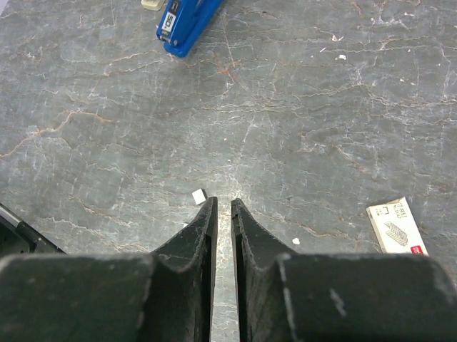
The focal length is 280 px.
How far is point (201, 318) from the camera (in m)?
0.066
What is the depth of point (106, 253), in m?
0.345
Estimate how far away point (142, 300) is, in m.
0.032
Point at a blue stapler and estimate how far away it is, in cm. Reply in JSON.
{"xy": [186, 18], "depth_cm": 31.7}
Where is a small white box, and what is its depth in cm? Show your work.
Location: (393, 220)
Opposite edges: (378, 238), (415, 224)
Size in pixels = sqrt((415 - 378)^2 + (238 - 224)^2) = 40 px
Actual size: about 3.3 cm
Depth = focal length * actual size / size in pixels = 280 * 3.3 / 40 = 23.1 cm
